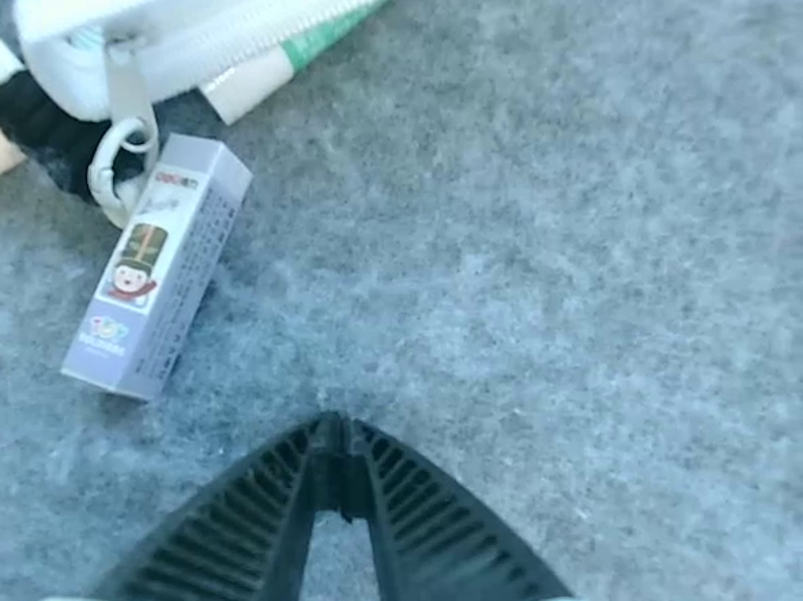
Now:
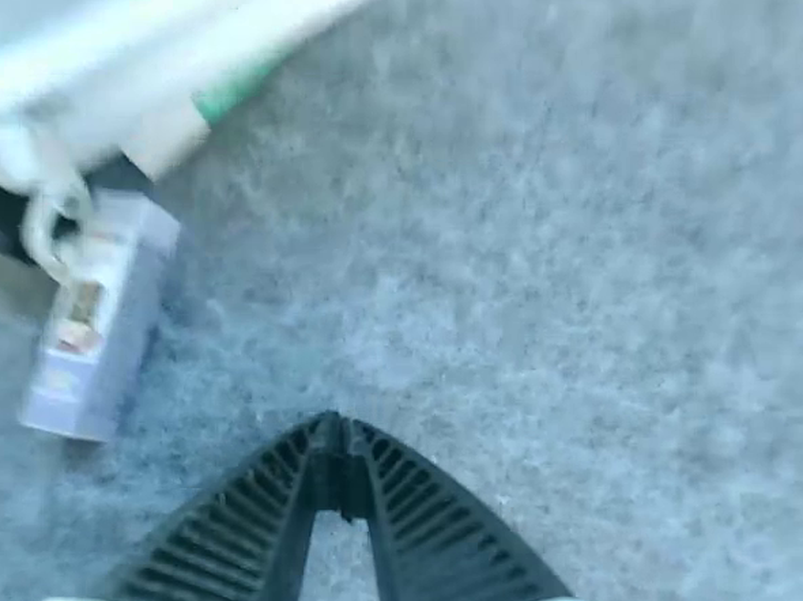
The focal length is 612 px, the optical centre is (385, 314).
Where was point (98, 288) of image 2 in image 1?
[161, 235]
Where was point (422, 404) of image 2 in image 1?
[501, 400]
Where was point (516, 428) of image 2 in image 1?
[604, 438]
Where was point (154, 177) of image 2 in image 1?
[229, 120]
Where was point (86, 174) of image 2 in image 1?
[157, 109]
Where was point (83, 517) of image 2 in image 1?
[117, 479]
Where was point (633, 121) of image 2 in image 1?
[761, 117]
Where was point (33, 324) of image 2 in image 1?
[84, 266]
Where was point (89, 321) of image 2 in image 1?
[145, 269]
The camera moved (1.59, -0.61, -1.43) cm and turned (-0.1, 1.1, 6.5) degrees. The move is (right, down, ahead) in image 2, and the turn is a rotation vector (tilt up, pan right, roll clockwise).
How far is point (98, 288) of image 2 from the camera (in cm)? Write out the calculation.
In image 1: (161, 235)
Lens distortion: small
With the camera's turn undone = (161, 235) rotated by (0.1, -1.1, -6.5) degrees = (140, 260)
Disparity in x = 140 − 98 = 42 px
Pixels from centre = 140 − 385 = -245 px
Depth = (focal length × move right − pixels from centre × move ahead) / disparity = (612 × 1.59 − (-245) × (-1.43)) / 42 = (973.08 − 350.35) / 42 = 622.73 / 42 = 14.8 cm
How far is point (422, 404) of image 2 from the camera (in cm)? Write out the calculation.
In image 1: (501, 400)
Lens distortion: small
With the camera's turn undone = (501, 400) rotated by (0.1, -1.1, -6.5) degrees = (498, 386)
Disparity in x = 498 − 422 = 76 px
Pixels from centre = 498 − 385 = 113 px
Depth = (focal length × move right − pixels from centre × move ahead) / disparity = (612 × 1.59 − 113 × (-1.43)) / 76 = (973.08 − (-161.59)) / 76 = 1134.67 / 76 = 14.9 cm
